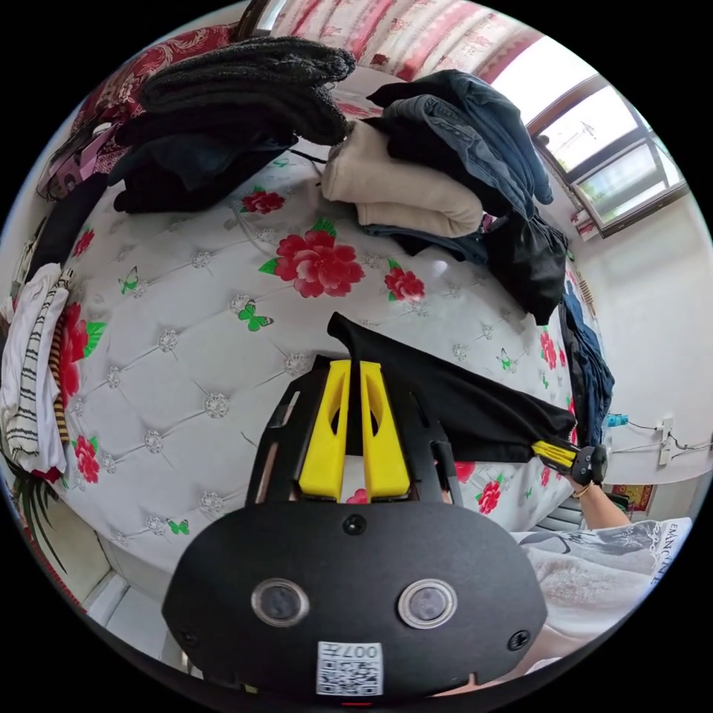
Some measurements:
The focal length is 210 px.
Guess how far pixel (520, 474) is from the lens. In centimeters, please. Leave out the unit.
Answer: 36.5
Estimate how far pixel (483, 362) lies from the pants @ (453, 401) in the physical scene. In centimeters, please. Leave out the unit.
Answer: 11.7
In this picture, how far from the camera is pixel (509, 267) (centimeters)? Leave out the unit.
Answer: 37.9
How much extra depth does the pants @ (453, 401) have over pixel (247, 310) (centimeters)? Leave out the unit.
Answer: 7.8
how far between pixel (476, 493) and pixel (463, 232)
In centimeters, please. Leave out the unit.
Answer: 49.3
